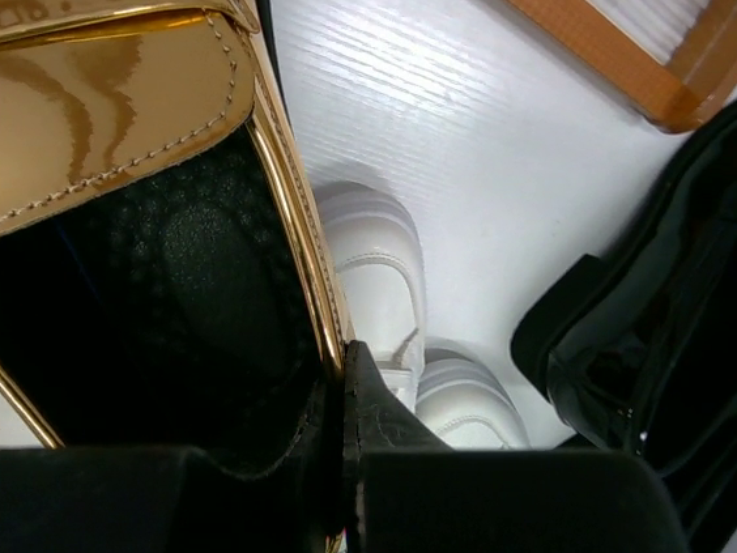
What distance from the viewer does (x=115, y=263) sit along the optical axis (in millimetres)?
145

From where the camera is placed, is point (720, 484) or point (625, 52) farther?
point (720, 484)

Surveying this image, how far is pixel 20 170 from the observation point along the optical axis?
89mm

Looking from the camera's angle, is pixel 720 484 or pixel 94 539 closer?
pixel 94 539

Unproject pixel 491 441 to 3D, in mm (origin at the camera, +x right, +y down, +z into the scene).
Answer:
(74, 99, 309)

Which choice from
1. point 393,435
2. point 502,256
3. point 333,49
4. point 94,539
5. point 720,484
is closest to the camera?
point 94,539

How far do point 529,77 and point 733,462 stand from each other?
0.934 ft

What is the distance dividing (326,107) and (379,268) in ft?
0.27

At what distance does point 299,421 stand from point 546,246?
259 millimetres

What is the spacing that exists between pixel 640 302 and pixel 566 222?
64mm

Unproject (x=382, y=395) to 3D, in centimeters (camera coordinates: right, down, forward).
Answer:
(0.3, 2.3, 10.1)

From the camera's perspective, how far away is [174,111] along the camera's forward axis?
0.306ft

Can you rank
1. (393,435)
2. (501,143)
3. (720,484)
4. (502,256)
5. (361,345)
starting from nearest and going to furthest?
(393,435) < (361,345) < (501,143) < (502,256) < (720,484)

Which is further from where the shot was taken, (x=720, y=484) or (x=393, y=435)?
(x=720, y=484)

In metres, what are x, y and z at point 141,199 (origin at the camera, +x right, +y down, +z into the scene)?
(-0.063, -0.022, 0.143)

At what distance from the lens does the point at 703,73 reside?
0.859 ft

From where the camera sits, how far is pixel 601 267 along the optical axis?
30.9 centimetres

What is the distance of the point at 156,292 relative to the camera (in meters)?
0.15

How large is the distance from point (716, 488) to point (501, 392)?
0.533 feet

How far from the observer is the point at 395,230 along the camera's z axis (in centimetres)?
24.1

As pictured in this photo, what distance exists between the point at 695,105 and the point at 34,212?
0.29 meters

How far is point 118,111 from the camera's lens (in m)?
0.09

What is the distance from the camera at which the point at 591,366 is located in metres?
0.28
